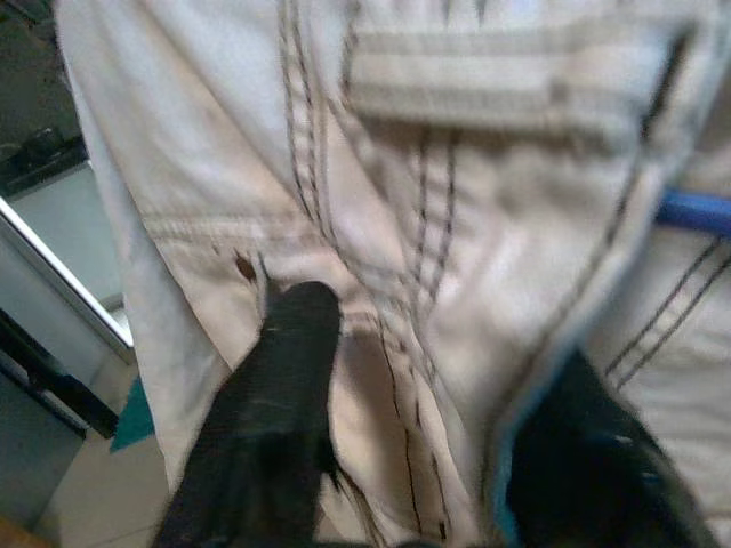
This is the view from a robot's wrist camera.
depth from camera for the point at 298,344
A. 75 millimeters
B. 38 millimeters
A
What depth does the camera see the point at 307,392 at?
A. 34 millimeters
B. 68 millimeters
B
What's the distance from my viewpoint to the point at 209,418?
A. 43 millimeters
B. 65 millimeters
B
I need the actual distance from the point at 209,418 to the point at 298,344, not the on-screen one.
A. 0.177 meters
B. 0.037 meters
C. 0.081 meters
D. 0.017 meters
D
